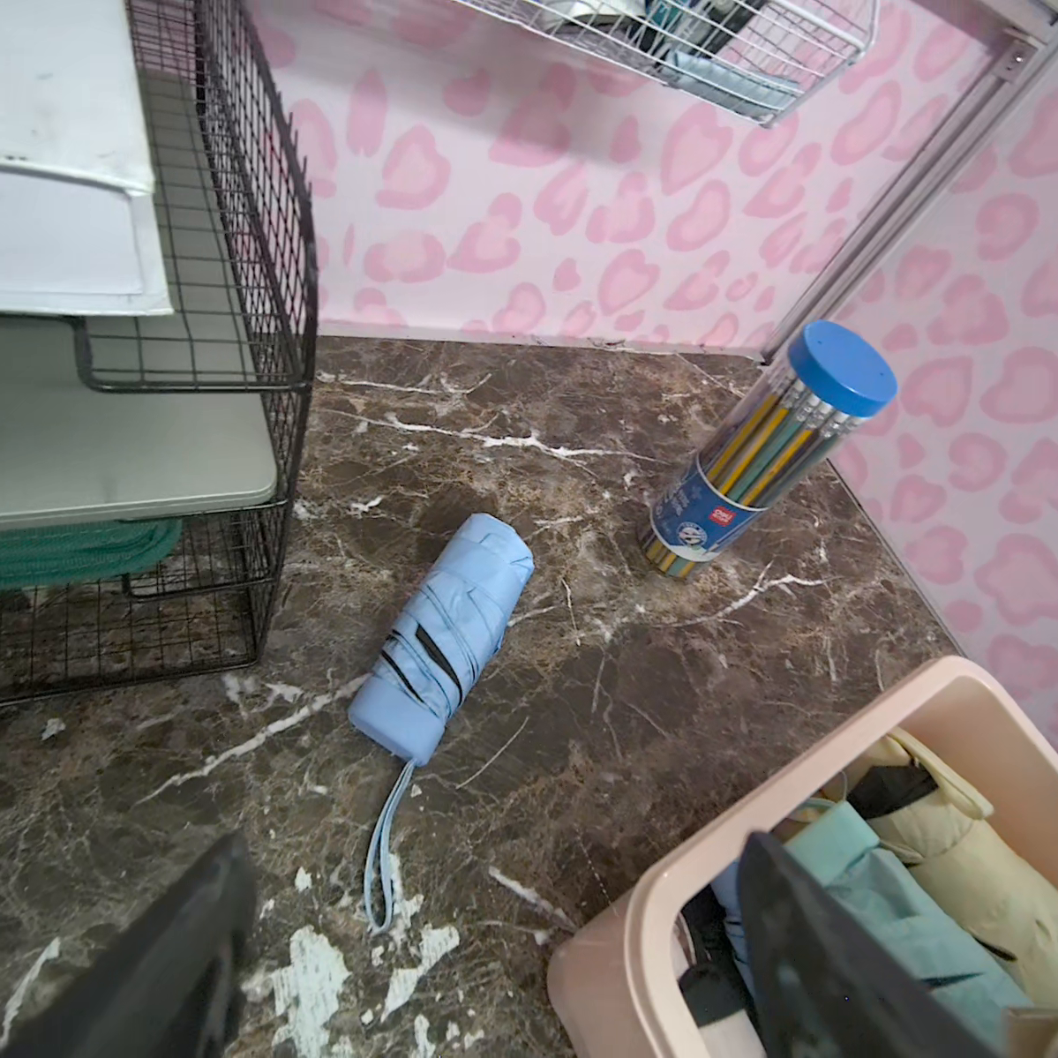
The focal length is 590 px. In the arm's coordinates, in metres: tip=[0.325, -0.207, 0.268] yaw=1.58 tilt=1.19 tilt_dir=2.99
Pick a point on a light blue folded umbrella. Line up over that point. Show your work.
Light blue folded umbrella: pixel (445, 632)
Spot straight below the gripper: (291, 983)
Error right in the picture ≈ 0.051 m
Error up in the picture ≈ 0.163 m
Picture right, in the arm's axes = (cos(yaw), sin(yaw)) = (cos(1.58), sin(1.58)) = (-0.009, 1.000)
Picture up, in the arm's axes = (-sin(yaw), cos(yaw)) = (-1.000, -0.009)
Move = error right * picture right + error up * picture up = 0.051 * (-0.009, 1.000) + 0.163 * (-1.000, -0.009) = (-0.163, 0.050) m
Target = tip + move = (0.325, -0.207) + (-0.163, 0.050) = (0.162, -0.157) m
Distance to move = sqrt((-0.163)^2 + 0.050^2) = 0.170 m
Lined up before the move (within 0.02 m)? 0.170 >= 0.02, so no
